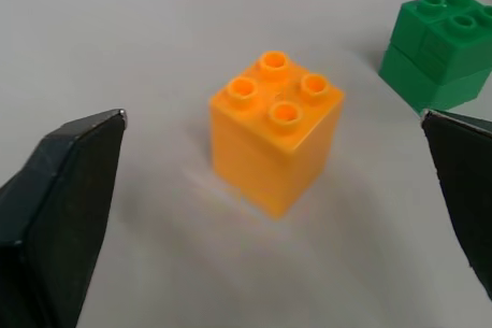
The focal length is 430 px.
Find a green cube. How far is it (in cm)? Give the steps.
Pixel: (410, 83)
Endpoints: (379, 72), (477, 94)
Apparent span = sqrt((477 - 379)**2 + (94 - 72)**2) = 100 px
True span ~ 4.1 cm
Depth = focal length * true span / apparent span = 430 * 4.1 / 100 = 17.6 cm
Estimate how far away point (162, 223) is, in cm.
13.7
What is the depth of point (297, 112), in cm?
11.9
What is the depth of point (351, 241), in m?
0.134
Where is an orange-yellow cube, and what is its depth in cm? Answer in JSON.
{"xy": [275, 115], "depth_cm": 12.0}
